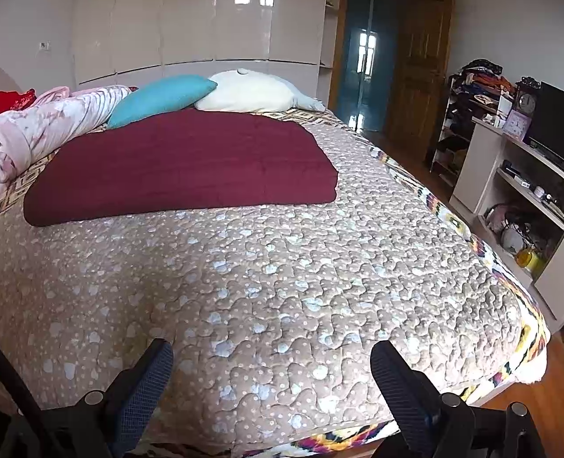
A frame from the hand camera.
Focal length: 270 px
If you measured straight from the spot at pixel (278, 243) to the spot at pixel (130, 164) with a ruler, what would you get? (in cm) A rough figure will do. 25
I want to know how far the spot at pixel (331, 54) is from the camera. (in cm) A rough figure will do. 237
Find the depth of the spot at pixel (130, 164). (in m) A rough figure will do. 0.35
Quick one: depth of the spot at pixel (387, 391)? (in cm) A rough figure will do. 8
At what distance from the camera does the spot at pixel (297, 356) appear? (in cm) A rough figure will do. 21
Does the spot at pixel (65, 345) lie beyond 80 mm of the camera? Yes.
